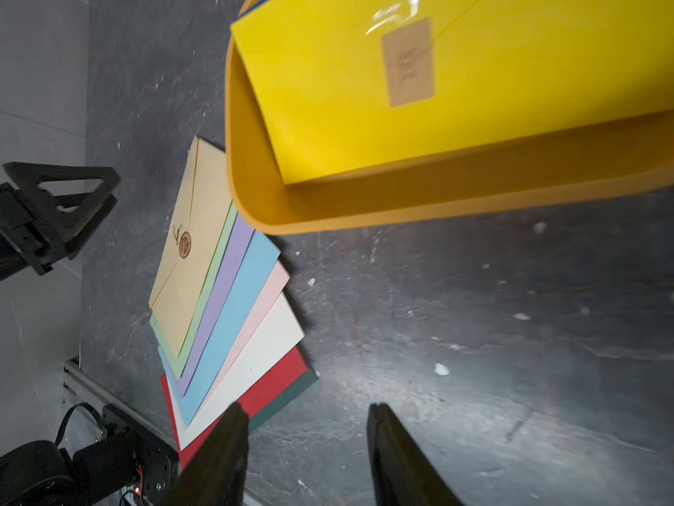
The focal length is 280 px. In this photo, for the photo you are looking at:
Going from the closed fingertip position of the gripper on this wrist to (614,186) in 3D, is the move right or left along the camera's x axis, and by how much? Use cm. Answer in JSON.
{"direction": "right", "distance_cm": 9.2}

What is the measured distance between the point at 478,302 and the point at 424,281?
1.30 inches

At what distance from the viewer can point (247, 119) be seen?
0.696ft

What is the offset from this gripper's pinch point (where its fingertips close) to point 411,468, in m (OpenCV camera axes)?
(0.025, -0.005, -0.028)

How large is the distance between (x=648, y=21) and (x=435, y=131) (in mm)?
82

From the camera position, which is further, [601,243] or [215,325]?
[215,325]

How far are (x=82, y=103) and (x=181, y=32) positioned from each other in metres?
0.405

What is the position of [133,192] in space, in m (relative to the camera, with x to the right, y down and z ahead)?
(-0.304, -0.085, 0.396)

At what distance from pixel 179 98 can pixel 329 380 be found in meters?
0.355

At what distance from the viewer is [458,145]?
0.557ft

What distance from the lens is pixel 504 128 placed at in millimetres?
158

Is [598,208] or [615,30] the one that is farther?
[598,208]

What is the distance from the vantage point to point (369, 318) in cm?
21.4

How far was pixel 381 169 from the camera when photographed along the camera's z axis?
199mm

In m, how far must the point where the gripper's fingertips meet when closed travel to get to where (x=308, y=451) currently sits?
0.178

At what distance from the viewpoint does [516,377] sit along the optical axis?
0.171m

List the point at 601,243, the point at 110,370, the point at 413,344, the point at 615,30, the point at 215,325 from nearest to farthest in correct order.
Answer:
the point at 615,30, the point at 601,243, the point at 413,344, the point at 215,325, the point at 110,370

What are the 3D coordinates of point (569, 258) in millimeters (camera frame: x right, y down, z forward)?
(121, 3, 161)

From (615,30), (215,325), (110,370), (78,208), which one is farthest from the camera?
(110,370)

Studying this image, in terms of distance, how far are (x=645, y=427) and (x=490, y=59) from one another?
178 millimetres

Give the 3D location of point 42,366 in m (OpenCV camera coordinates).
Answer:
(-0.581, 0.209, 0.506)

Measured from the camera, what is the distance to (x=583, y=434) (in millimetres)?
157

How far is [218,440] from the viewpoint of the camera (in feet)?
0.247

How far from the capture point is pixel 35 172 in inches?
8.54

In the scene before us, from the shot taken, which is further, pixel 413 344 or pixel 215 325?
pixel 215 325

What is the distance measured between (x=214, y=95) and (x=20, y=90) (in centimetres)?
49.3

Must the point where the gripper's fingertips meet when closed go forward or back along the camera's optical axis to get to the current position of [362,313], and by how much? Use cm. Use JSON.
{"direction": "forward", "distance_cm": 12.2}
